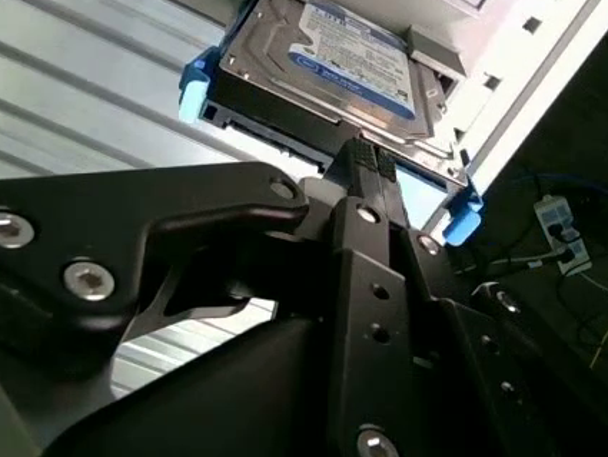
- Camera-to-point at (352, 116) range? Reply in plain English.
- Measured from the camera, the point at (352, 116) is 205 mm away.
- Camera-to-point at (560, 17) range? Reply in plain English.
- Measured from the camera, the point at (560, 17) is 317 mm away.
- Camera-to-point at (268, 423) range? Reply in plain English.
- Measured from the camera, the point at (268, 423) is 72 mm away.
- Camera-to-point at (172, 53) range? Reply in plain English.
- Measured from the camera, the point at (172, 53) is 351 mm away.
